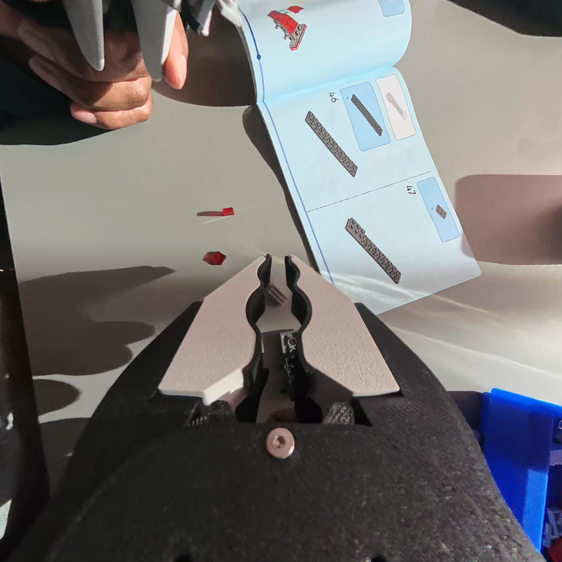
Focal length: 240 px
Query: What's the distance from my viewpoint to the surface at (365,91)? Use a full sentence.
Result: The surface at (365,91) sits 0.201 m from the camera.
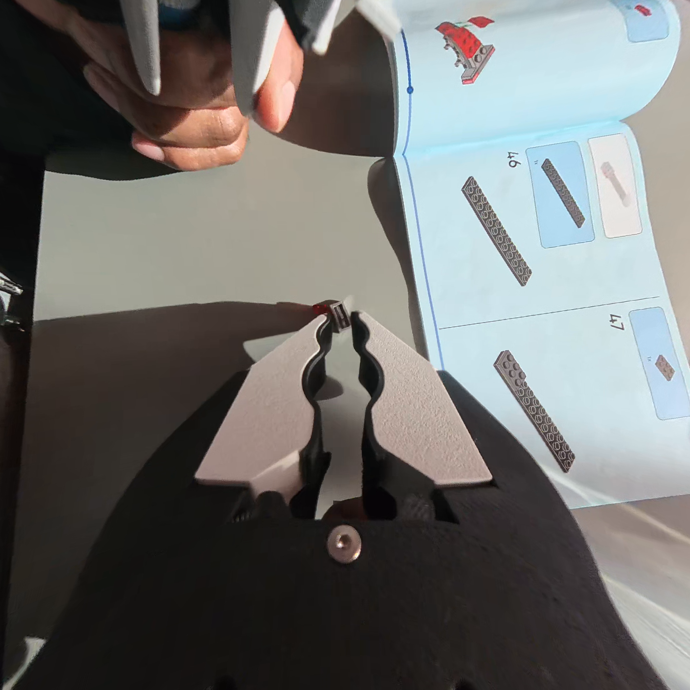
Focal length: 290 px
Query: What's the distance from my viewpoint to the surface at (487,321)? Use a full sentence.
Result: The surface at (487,321) sits 0.152 m from the camera.
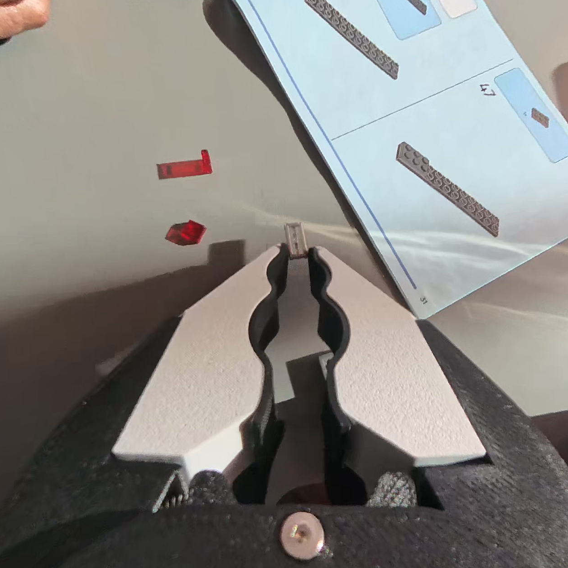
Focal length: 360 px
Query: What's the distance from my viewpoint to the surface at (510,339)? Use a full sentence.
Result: The surface at (510,339) sits 0.161 m from the camera.
